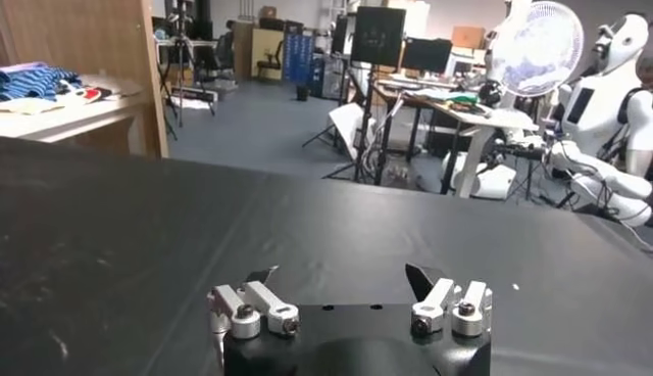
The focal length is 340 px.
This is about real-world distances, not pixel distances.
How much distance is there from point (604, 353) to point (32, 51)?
1795 millimetres

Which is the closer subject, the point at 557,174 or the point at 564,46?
the point at 564,46

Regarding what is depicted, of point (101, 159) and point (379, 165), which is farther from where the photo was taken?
point (379, 165)

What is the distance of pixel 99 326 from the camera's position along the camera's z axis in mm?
280

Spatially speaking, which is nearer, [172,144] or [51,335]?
[51,335]

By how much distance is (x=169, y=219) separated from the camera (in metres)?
0.44

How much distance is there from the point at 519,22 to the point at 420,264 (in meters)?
1.39

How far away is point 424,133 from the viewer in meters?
3.93

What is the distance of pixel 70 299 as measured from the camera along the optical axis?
30.2 cm

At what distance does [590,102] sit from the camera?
1.52 metres

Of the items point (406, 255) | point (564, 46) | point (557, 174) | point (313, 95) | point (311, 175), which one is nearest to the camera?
point (406, 255)

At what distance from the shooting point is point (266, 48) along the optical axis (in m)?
7.02

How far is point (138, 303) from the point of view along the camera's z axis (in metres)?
0.31

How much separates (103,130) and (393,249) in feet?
3.82

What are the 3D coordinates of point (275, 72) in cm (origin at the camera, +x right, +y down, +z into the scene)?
(-113.8, -260.4, 720.4)

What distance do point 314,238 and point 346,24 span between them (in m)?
2.77

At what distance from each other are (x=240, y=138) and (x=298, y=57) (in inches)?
165.16

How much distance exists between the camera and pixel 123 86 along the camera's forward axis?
3.578 feet

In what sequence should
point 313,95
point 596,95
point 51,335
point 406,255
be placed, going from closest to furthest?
point 51,335
point 406,255
point 596,95
point 313,95

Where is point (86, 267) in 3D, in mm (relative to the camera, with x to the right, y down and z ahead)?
(-250, 76, 342)

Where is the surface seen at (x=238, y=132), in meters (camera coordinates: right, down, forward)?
(-0.998, -0.672, 3.696)

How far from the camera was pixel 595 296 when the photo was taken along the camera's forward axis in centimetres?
39.2

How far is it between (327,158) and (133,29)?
2109 mm
